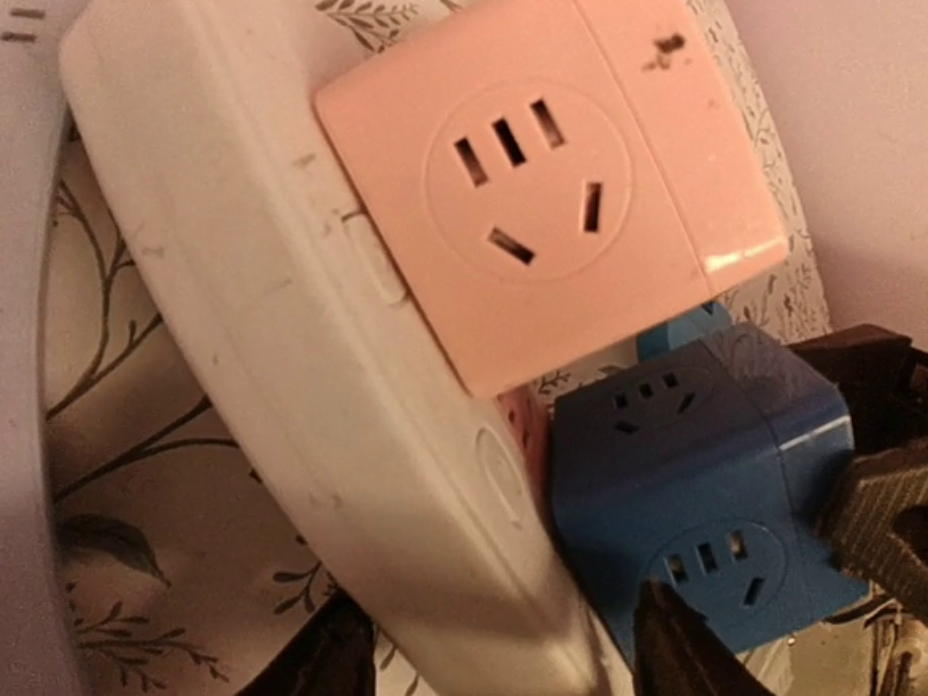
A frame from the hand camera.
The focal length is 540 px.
Would a person carrying the pink cube at x=541, y=167 over to the white socket strip at x=239, y=310 have to move it toward the right or the left side of the photo?
Answer:
left
To bring the white socket strip at x=239, y=310 over to the pink cube at x=541, y=167, does the robot need to move it down or up in the image?
Answer:
up
